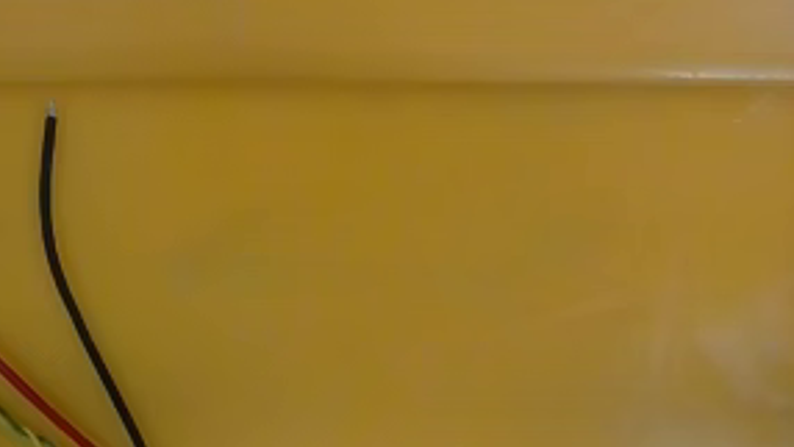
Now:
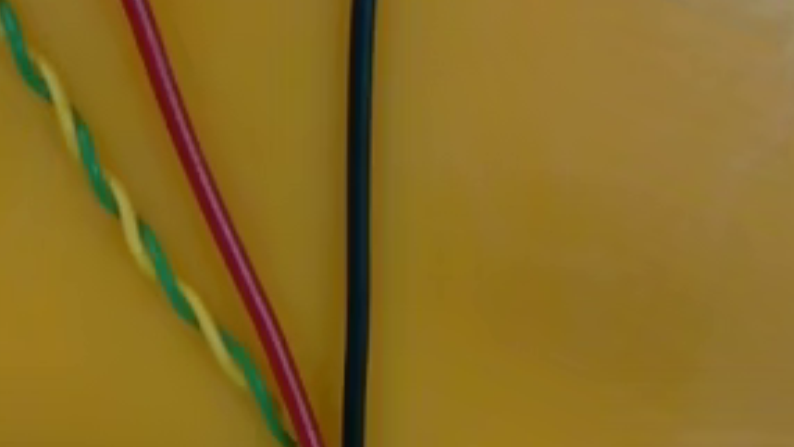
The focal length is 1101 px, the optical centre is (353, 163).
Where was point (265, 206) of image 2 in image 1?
[83, 416]
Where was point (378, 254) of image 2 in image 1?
[135, 417]
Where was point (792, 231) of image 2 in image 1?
[295, 351]
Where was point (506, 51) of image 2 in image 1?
[144, 328]
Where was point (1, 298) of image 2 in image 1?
out of view
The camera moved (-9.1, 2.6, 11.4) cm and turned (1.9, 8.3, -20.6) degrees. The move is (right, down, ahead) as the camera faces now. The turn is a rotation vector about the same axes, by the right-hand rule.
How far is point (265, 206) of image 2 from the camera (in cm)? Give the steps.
In image 1: (83, 416)
Lens distortion: small
Without the rotation = (83, 416) rotated by (-1.9, -8.3, 20.6) degrees = (-178, 321)
Parallax in x = -178 - 265 = -443 px
Pixels from centre = -178 - 353 = -531 px
Depth = (focal length * move right - pixels from centre * move ahead) / parallax = (1101 * (-9.1) - (-531) * 11.4) / (-443) = (-10019.1 - (-6053.4)) / (-443) = -3965.7 / (-443) = 9.0 cm
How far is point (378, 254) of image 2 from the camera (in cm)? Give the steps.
In image 1: (135, 417)
Lens distortion: small
Without the rotation = (135, 417) rotated by (-1.9, -8.3, 20.6) degrees = (-124, 340)
Parallax in x = -124 - 378 = -502 px
Pixels from centre = -124 - 353 = -477 px
Depth = (focal length * move right - pixels from centre * move ahead) / parallax = (1101 * (-9.1) - (-477) * 11.4) / (-502) = (-10019.1 - (-5437.8)) / (-502) = -4581.3 / (-502) = 9.1 cm
